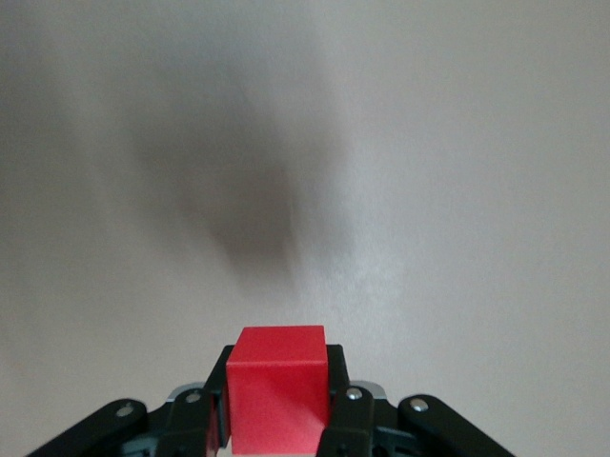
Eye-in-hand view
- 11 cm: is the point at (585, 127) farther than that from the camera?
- yes
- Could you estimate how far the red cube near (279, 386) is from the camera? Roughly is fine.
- about 12 cm
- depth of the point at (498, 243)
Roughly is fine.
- about 24 cm
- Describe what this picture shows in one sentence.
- A black gripper holds a red cube in front of a plain, light grey surface with a blurry shadow on it.
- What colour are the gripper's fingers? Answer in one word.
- Black
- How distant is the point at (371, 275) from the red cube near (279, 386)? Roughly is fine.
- about 13 cm
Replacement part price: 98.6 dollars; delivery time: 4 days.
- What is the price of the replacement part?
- The replacement part costs 98.6 dollars.
